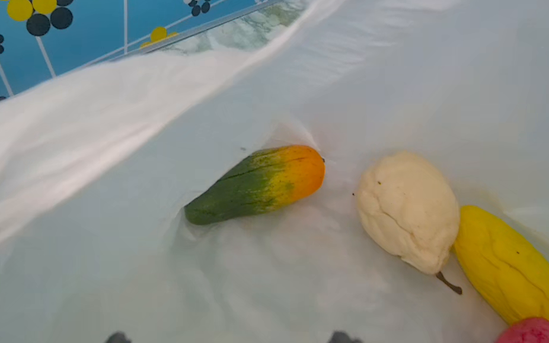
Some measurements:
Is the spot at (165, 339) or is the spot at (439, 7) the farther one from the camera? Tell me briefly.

That would be the spot at (165, 339).

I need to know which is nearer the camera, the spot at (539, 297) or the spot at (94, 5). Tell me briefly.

That would be the spot at (539, 297).

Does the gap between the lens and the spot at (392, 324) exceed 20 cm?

Yes

